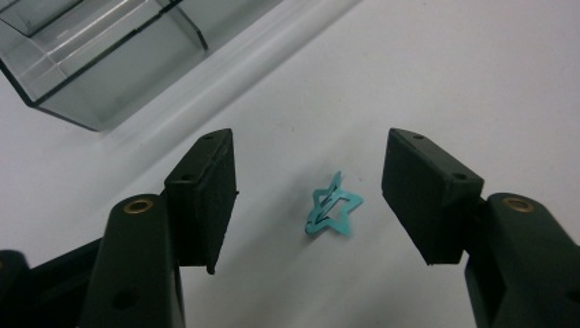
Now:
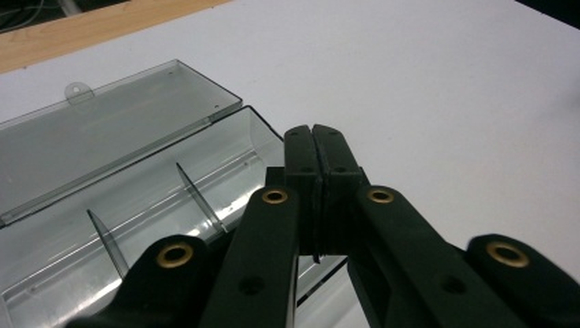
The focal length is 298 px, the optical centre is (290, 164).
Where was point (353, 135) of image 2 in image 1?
out of view
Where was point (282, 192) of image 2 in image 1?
on the gripper
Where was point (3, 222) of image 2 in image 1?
out of view
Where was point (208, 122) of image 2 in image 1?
out of view
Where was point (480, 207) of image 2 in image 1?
out of view
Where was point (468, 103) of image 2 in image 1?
out of view
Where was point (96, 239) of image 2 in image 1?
out of view
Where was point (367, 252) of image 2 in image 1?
on the gripper
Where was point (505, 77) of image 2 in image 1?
out of view
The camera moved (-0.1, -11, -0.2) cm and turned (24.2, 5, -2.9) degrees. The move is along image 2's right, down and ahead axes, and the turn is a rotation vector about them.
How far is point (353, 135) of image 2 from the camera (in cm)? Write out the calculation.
Same point in image 1: out of view, so can't triangulate
Estimated depth ≈ 26.8 cm
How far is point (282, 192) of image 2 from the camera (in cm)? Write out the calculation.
Same point in image 1: it moves with the camera, so can't triangulate
Estimated depth ≈ 8.0 cm
